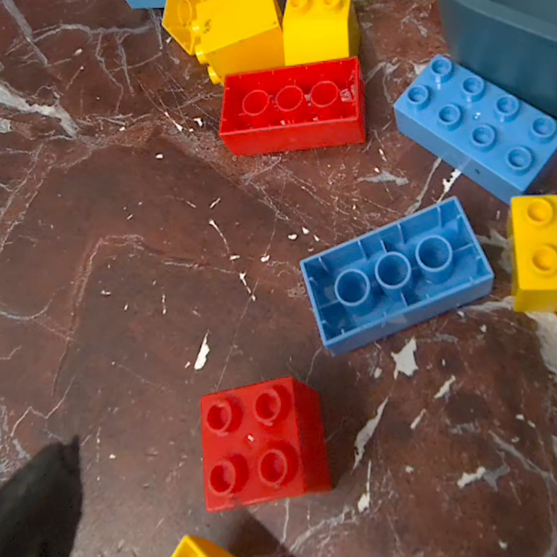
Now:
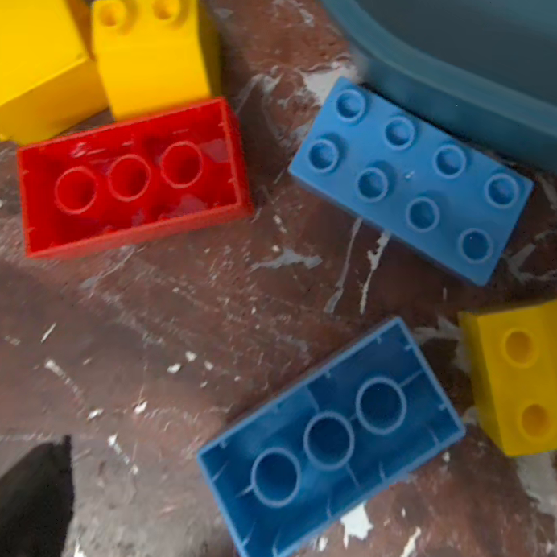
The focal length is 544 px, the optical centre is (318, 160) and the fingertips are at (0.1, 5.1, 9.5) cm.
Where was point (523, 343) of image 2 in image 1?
[541, 208]
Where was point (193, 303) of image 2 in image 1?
[313, 197]
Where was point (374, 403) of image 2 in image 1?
[429, 251]
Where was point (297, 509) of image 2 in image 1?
[362, 308]
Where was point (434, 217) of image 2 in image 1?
[490, 138]
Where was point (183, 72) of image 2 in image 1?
[334, 40]
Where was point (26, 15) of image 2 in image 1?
out of view
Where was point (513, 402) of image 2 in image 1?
[530, 247]
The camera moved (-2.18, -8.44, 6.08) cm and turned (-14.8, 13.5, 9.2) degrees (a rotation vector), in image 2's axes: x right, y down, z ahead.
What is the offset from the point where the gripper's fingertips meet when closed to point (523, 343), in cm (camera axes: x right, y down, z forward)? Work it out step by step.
Same point in image 1: (541, 208)
Lens distortion: small
Corrected for the turn = (541, 208) rotated by (14.8, -13.5, -9.2) degrees = (398, 43)
Disparity in y = 43 - 343 = -300 px
Pixels from centre = 43 - 160 = -117 px
Depth = (focal length * move down - pixels from centre * move ahead) / disparity = (544 * (-8.44) - (-117) * 6.08) / (-300) = (-4591.36 - (-711.36)) / (-300) = -3880 / (-300) = 12.9 cm
Right of the camera ≈ 4.9 cm
Down from the camera ≈ 4.1 cm
From the fingertips = (right, down, depth) - fingertips = (4.9, 4.1, 12.9) - (0.1, 5.1, 9.5) = (4.8, -1.0, 3.4) cm
Is that point where the fingertips would close? no
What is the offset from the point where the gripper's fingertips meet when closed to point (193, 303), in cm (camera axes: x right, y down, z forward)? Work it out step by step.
Same point in image 1: (313, 197)
Lens distortion: small
Corrected for the turn = (313, 197) rotated by (14.8, -13.5, -9.2) degrees = (175, 65)
Disparity in y = 65 - 303 = -238 px
Pixels from centre = 65 - 160 = -95 px
Depth = (focal length * move down - pixels from centre * move ahead) / disparity = (544 * (-8.44) - (-95) * 6.08) / (-238) = (-4591.36 - (-577.6)) / (-238) = -4013.76 / (-238) = 16.9 cm
Right of the camera ≈ -3.9 cm
Down from the camera ≈ 4.1 cm
From the fingertips = (right, down, depth) - fingertips = (-3.9, 4.1, 16.9) - (0.1, 5.1, 9.5) = (-4.0, -1.0, 7.4) cm
Is that point where the fingertips would close? no
